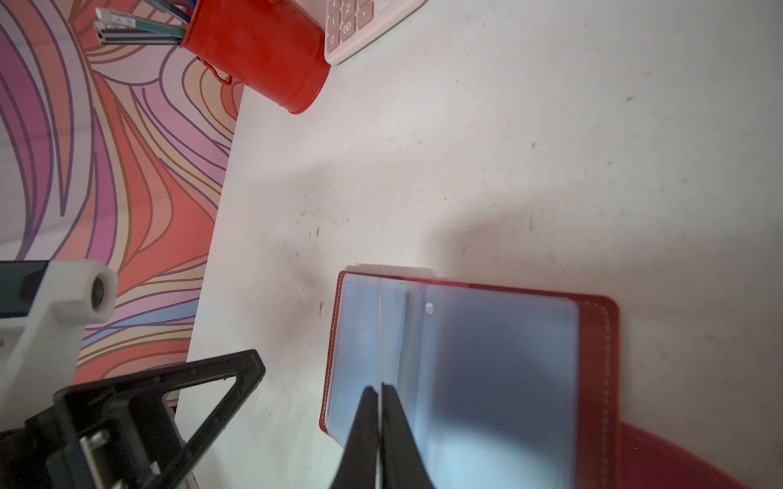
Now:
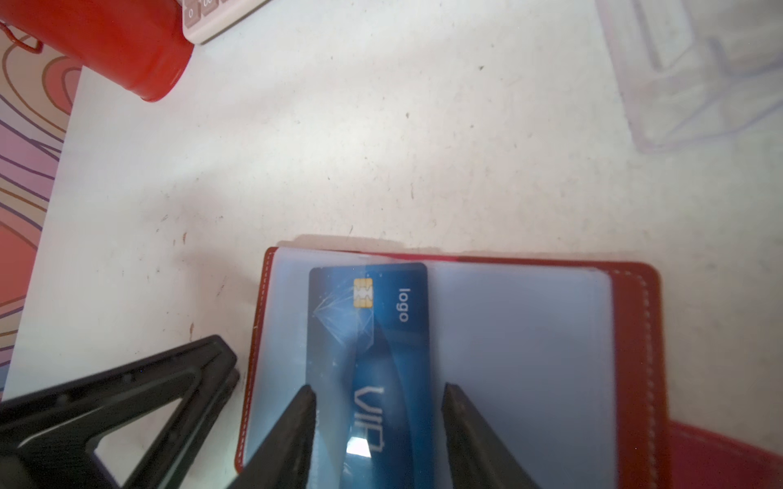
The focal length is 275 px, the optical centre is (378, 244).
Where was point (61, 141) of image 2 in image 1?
[231, 141]
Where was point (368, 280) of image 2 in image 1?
moved
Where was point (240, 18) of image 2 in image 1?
[371, 39]
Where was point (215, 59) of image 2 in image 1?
[346, 77]
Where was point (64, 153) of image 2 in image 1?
[232, 150]
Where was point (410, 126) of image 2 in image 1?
[533, 156]
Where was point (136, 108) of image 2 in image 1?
[284, 118]
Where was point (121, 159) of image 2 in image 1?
[272, 160]
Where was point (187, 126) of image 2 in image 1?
[323, 137]
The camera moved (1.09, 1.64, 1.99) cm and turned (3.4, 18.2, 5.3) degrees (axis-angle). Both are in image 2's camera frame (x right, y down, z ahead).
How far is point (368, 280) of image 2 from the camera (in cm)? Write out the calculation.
Same point in image 1: it moved, so can't triangulate
Estimated depth ≈ 11.1 cm
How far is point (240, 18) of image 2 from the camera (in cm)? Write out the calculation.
Same point in image 1: (371, 39)
Lens distortion: small, but non-square pixels can throw off triangulation
Estimated depth ≈ 21.5 cm
